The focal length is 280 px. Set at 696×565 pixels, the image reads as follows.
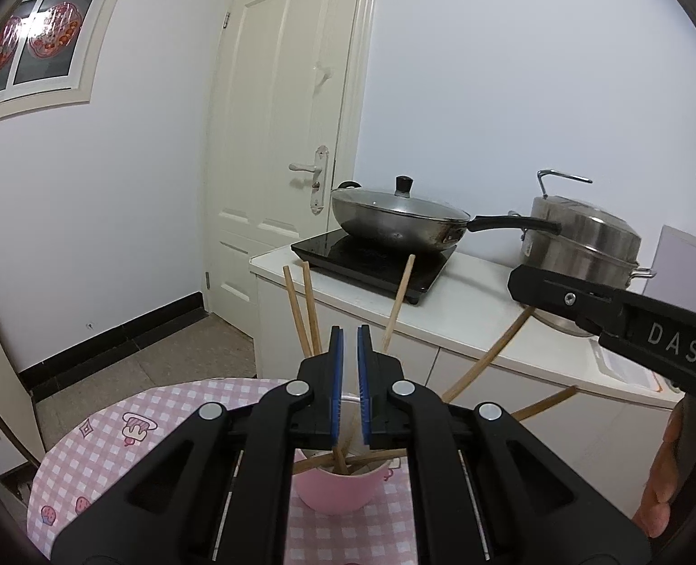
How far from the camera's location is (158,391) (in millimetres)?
294

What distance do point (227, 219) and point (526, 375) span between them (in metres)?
1.385

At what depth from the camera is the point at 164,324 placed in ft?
4.673

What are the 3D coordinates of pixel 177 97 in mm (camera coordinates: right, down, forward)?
(-903, -947, 1024)

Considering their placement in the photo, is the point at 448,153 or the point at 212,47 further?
the point at 212,47

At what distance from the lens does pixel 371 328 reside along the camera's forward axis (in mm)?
452

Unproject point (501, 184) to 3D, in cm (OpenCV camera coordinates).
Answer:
(44.2, -27.5, 68.3)

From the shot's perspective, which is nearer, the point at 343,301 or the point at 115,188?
the point at 343,301

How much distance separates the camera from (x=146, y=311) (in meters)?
1.321

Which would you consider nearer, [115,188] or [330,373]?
[330,373]

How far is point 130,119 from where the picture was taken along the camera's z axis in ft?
2.843

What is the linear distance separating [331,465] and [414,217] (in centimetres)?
40.9

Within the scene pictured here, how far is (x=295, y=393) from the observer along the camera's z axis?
0.078m

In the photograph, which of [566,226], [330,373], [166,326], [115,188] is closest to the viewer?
[330,373]

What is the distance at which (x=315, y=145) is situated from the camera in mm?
934

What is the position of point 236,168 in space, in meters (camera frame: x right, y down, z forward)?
(-0.533, -0.533, 1.176)

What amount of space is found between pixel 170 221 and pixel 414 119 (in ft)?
4.365

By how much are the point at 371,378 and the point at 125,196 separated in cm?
151.4

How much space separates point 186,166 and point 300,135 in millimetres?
780

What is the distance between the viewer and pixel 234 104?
3.499ft

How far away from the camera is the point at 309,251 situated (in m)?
0.532

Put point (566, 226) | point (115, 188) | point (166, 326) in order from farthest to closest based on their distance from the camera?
point (166, 326)
point (115, 188)
point (566, 226)
